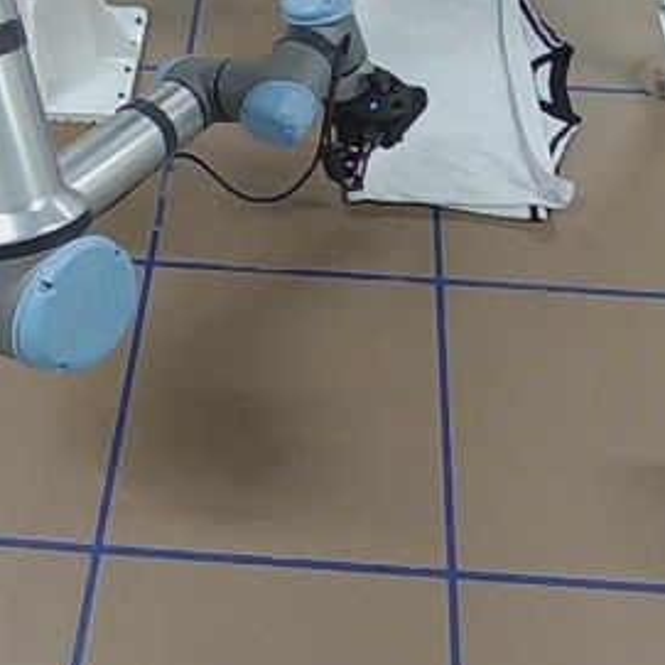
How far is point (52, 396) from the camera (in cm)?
113.3
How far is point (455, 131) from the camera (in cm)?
140.1
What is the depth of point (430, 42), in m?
1.516
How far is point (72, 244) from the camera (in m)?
0.722
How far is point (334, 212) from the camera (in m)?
1.306
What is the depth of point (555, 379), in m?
1.151
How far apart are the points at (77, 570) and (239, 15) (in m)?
0.977
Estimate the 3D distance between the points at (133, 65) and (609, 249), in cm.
78.3
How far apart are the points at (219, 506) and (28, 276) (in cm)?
45.0
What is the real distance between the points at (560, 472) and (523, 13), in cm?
84.6
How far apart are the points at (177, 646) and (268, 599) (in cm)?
10.8
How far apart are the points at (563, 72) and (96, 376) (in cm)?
89.4
